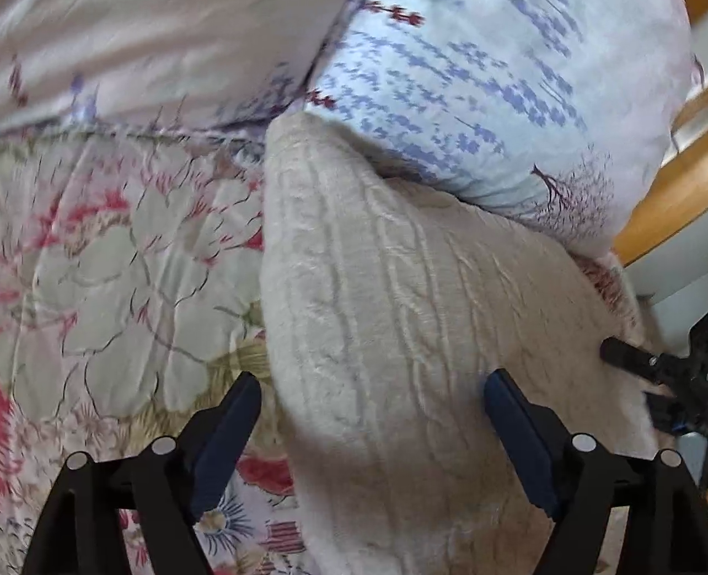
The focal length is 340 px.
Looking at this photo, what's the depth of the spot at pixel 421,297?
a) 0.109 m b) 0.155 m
a
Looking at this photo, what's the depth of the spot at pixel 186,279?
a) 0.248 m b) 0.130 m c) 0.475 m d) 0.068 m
b
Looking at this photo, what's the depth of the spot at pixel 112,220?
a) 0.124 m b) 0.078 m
a
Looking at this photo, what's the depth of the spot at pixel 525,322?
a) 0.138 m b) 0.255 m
a
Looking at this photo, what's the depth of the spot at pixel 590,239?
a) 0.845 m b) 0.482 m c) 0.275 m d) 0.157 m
c
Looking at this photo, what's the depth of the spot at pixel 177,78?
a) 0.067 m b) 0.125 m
b
